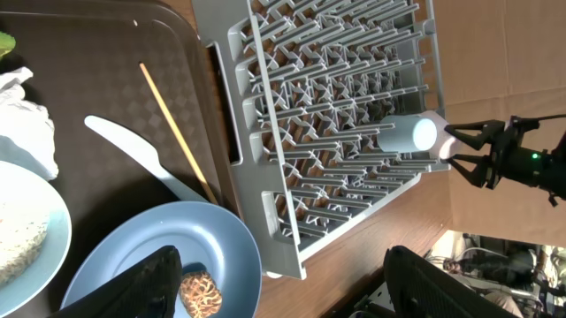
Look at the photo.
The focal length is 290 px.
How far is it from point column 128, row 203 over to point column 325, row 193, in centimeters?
29.0 centimeters

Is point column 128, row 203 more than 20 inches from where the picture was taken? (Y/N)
N

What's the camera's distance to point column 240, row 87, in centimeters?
32.6 centimeters

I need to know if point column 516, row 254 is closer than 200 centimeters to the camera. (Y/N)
N

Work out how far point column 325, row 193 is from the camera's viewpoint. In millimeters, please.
475 millimeters

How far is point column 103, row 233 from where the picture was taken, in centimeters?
28.0 centimeters

